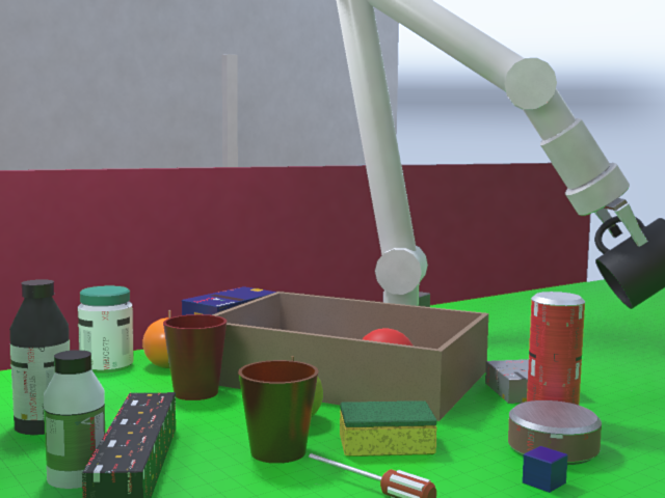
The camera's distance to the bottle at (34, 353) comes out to 780 millimetres.
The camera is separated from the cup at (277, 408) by 713 millimetres.
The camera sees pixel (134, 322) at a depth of 1374 millimetres.
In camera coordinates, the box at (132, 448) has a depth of 659 millimetres.
